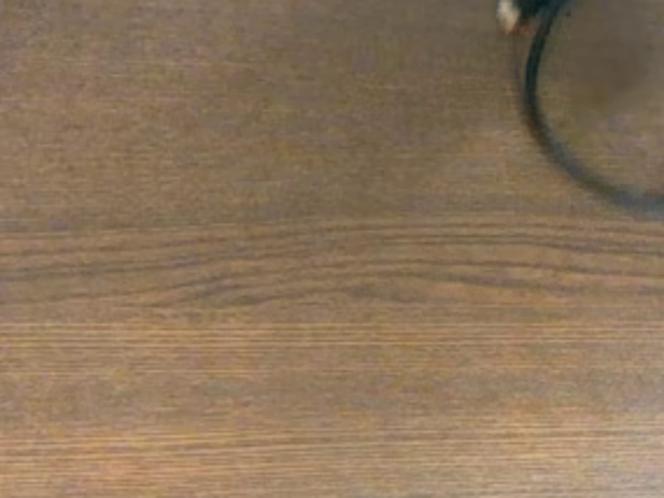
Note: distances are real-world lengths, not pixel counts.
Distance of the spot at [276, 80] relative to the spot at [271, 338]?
Around 12.6 cm.
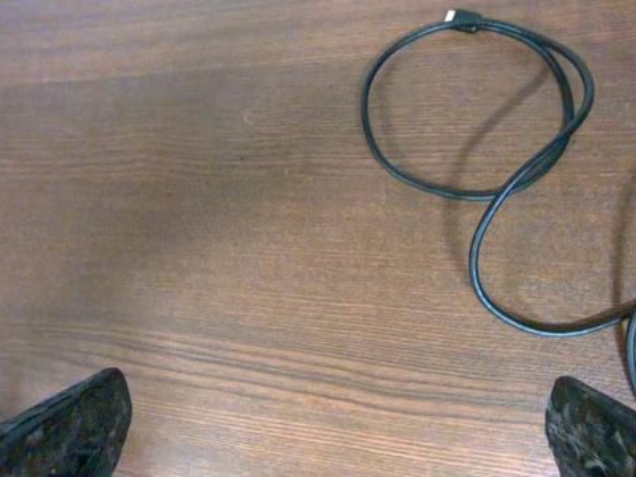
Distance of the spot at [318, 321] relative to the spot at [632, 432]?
Around 25.6 cm.
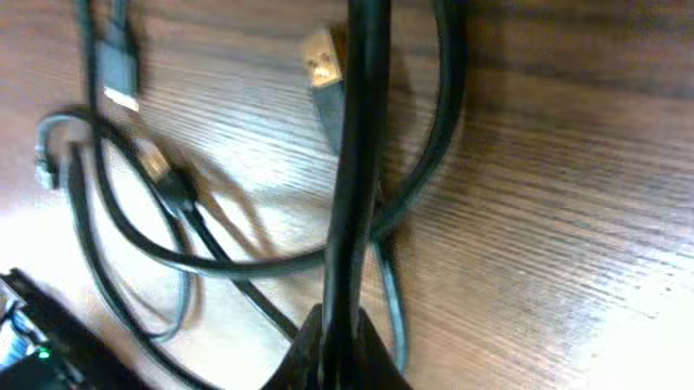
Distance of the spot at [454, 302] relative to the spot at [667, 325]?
Around 4.7 cm.
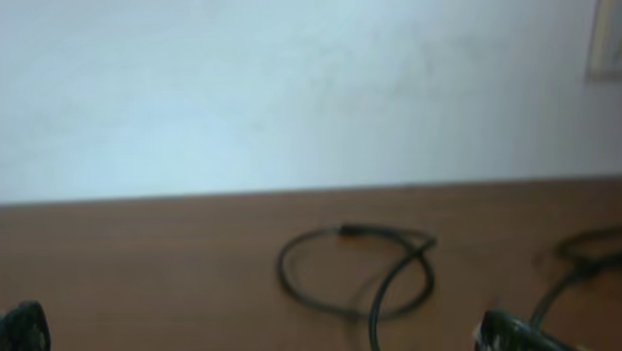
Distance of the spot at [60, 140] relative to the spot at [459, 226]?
Around 56.3 cm.
